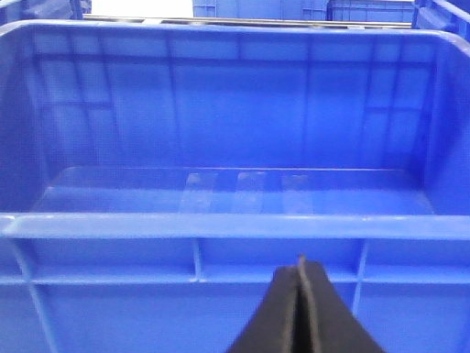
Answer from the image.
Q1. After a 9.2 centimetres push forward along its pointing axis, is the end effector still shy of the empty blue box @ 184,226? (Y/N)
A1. N

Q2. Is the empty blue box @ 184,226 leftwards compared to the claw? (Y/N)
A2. Y

